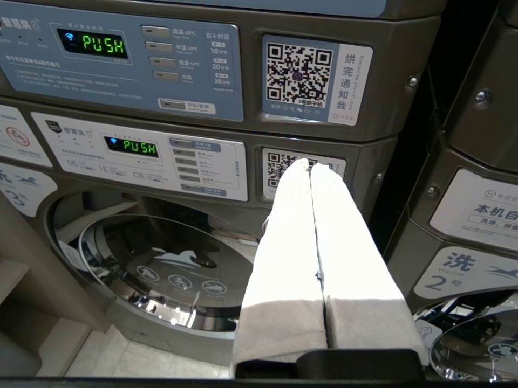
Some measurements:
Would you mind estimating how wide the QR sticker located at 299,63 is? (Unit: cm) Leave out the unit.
6.0
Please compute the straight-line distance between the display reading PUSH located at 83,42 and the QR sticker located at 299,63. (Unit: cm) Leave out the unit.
21.0
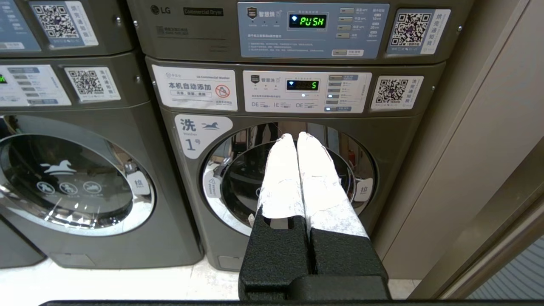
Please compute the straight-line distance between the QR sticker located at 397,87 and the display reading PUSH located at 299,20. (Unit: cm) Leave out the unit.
27.4
